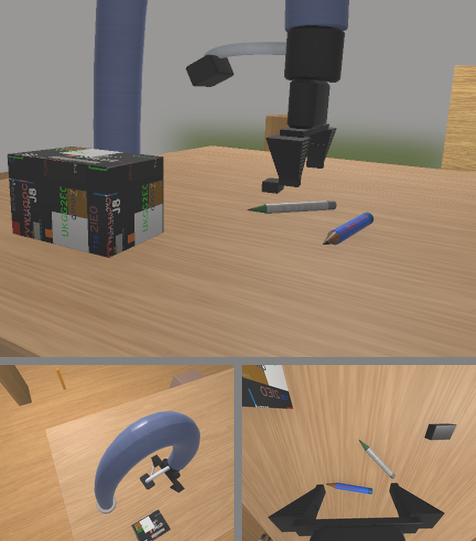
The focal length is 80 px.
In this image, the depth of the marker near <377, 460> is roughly 164 mm.
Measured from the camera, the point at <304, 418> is 139 mm away.
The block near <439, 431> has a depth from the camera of 137 mm.
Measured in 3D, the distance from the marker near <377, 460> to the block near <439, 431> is 112 mm.
